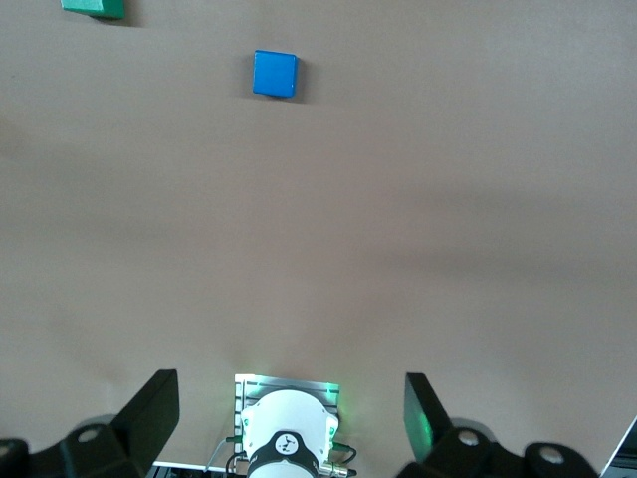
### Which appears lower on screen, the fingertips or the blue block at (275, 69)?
the fingertips

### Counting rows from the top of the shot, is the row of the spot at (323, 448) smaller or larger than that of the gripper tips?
larger

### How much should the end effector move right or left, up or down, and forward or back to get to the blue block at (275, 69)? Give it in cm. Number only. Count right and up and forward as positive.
[-4, 23, 34]

